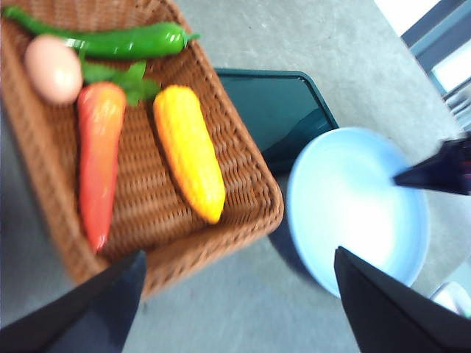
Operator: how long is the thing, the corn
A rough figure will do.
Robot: Maybe 6 in.
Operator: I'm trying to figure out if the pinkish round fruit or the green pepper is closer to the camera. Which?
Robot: That would be the pinkish round fruit.
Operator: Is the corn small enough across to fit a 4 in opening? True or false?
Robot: True
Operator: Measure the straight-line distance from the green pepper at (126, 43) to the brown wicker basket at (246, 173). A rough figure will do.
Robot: That's roughly 7 in.
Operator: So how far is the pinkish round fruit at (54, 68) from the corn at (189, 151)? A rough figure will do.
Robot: Approximately 5 in.
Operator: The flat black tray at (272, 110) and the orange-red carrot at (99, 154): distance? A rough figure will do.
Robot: approx 11 in
